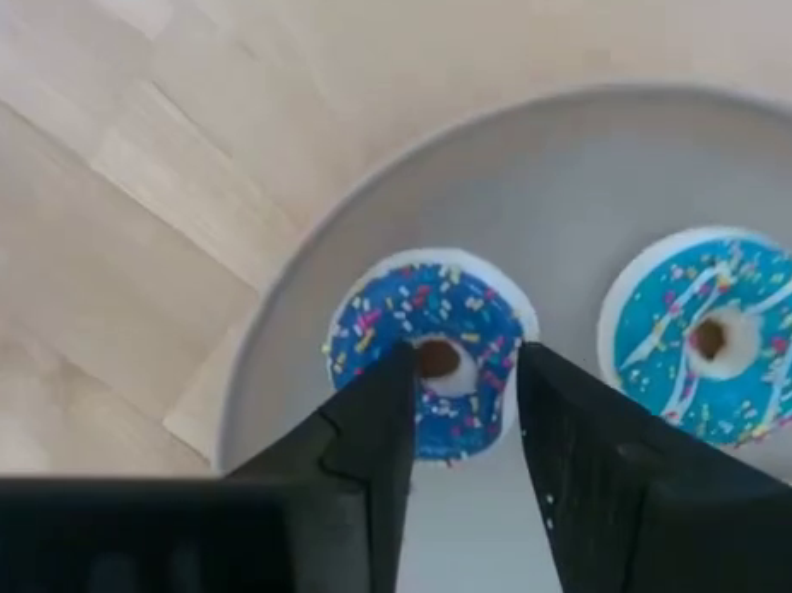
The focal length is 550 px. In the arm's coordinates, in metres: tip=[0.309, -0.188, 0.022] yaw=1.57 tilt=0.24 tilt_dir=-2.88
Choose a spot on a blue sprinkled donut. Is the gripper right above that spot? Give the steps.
Blue sprinkled donut: pixel (714, 286)
Going straight down, the gripper lands at: (468, 362)
Error right in the image ≈ 0.052 m
Error up in the image ≈ 0.017 m
Image right, in the arm's axes = (cos(yaw), sin(yaw)) = (cos(1.57), sin(1.57)) = (0.001, 1.000)
Image up, in the arm's axes = (-sin(yaw), cos(yaw)) = (-1.000, 0.001)
Move = error right × image right + error up × image up = 0.052 × (0.001, 1.000) + 0.017 × (-1.000, 0.001) = (-0.017, 0.052) m
New position = tip + move = (0.309, -0.188) + (-0.017, 0.052) = (0.292, -0.136) m
Length of the move = √((-0.017)² + 0.052²) = 0.055 m
Lined up (within 0.02 m)? 0.055 ≥ 0.02, so no
